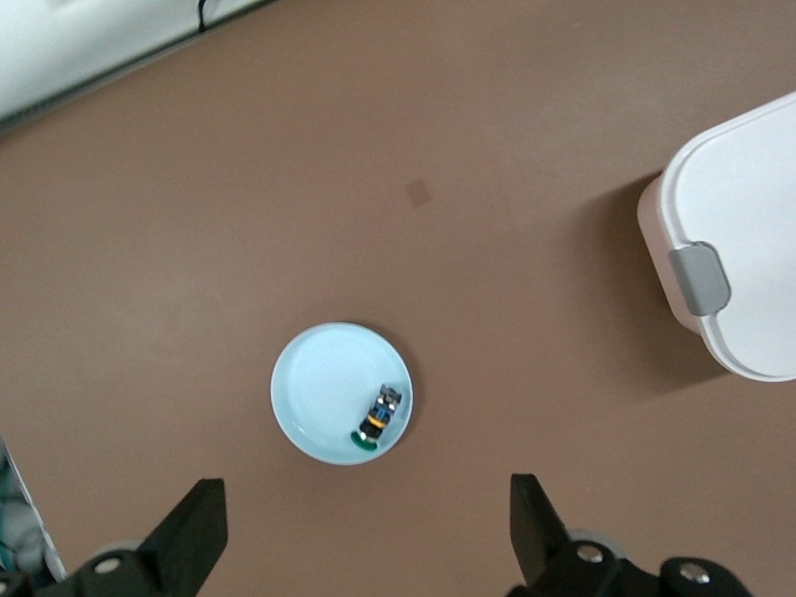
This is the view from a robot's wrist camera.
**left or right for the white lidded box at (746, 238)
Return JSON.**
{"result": "right"}

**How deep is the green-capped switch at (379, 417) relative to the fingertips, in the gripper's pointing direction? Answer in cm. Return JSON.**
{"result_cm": 41.9}

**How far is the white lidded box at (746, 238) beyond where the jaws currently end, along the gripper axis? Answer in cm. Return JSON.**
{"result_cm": 26.5}

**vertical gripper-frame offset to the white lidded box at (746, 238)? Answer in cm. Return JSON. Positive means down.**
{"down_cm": -9.7}

